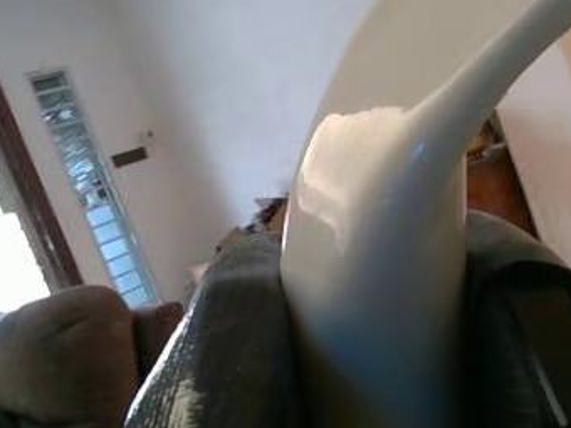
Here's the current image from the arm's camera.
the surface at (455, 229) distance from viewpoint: 0.068 m
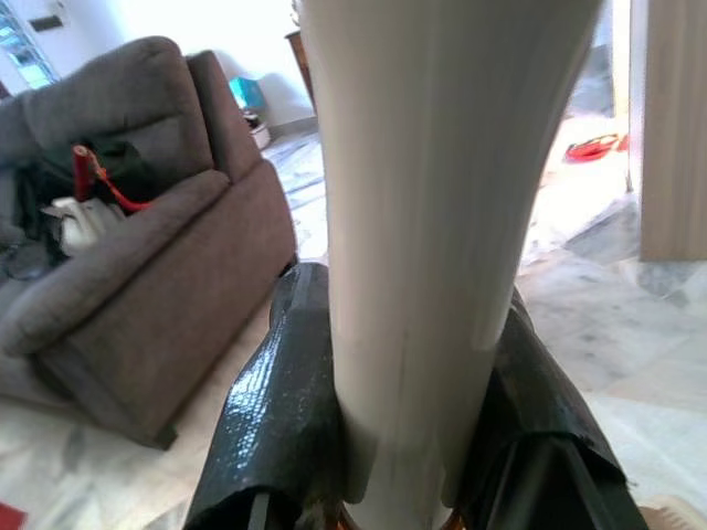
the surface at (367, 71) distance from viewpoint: 0.056 m
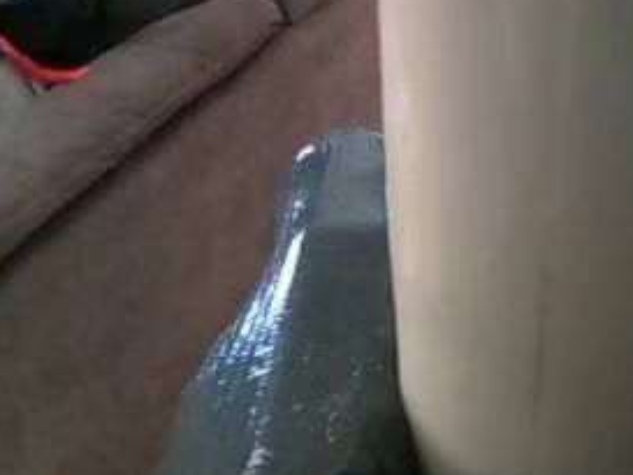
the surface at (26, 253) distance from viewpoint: 0.952 m
